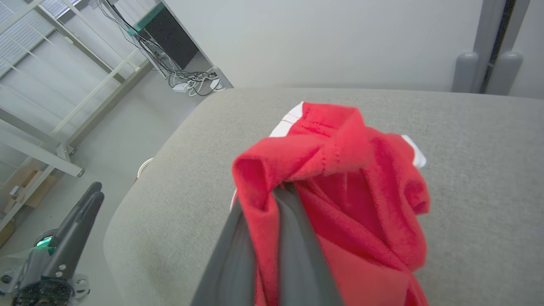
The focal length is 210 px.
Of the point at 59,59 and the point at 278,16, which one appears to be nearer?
the point at 278,16

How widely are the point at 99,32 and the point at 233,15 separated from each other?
247.7 cm

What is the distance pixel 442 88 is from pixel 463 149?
40.8 cm

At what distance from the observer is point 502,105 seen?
230 mm

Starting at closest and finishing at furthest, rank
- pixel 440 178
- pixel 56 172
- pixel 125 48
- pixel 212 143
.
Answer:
pixel 440 178
pixel 212 143
pixel 56 172
pixel 125 48

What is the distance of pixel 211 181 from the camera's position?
0.365 meters

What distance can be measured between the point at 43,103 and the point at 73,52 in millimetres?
617

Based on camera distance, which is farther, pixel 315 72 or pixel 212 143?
pixel 315 72

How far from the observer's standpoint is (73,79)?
218.4 centimetres

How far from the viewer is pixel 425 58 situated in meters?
0.479

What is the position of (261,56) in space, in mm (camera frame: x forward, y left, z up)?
(796, 36, 365)

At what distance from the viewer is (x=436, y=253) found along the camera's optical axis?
0.176 m

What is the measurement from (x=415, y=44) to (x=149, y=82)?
103.22 inches

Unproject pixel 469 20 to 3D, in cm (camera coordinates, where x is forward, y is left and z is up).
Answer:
(37.5, -38.3, 25.1)

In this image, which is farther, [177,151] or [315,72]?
[315,72]

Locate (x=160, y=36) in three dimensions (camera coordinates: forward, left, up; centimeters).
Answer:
(180.8, 97.5, 101.8)

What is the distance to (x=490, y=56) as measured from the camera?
1.340ft

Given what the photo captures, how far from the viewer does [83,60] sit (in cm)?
219.6

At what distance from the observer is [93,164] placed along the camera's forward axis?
1.860 meters

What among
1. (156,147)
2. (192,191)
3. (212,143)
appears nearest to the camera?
(192,191)

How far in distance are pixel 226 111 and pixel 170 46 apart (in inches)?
73.26

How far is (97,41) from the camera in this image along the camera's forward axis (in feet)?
7.310

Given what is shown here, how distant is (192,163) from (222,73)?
773 millimetres
